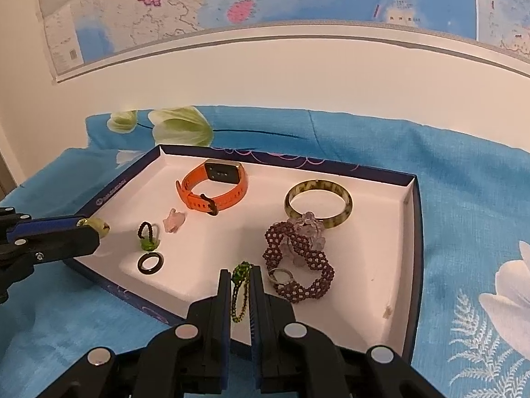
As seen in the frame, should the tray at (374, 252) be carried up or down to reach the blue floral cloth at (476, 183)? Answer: up
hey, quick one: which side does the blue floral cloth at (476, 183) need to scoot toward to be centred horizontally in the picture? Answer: left
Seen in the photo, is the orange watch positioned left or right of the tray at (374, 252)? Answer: left
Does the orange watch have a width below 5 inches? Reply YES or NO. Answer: YES
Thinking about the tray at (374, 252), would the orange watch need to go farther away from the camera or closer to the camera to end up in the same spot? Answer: closer
